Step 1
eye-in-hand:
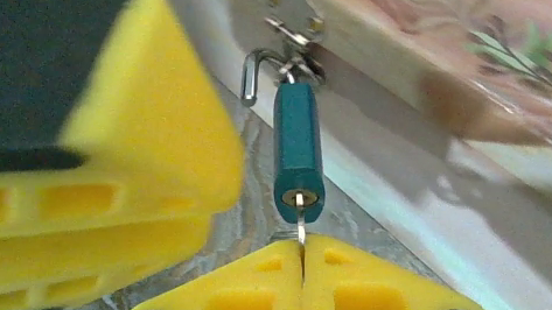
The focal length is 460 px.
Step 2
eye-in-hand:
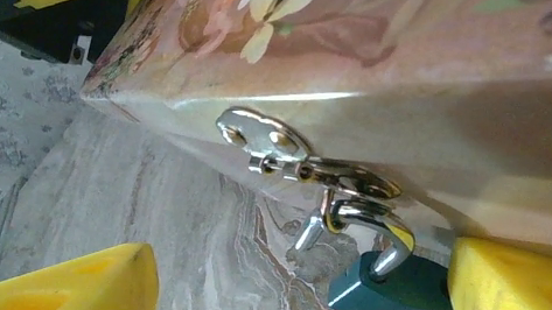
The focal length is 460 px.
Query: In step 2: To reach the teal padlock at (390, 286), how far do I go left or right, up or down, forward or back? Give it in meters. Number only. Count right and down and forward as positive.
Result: (0.020, 0.013, 0.005)
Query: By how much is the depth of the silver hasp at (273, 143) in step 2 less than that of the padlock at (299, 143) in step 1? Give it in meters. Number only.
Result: 0.029
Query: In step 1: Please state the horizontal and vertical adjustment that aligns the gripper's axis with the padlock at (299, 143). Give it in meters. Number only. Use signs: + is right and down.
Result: (-0.001, -0.018)
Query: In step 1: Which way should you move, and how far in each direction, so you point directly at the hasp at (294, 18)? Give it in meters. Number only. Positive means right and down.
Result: (-0.002, -0.036)
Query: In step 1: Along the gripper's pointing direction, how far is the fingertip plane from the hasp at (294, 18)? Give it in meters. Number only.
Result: 0.053
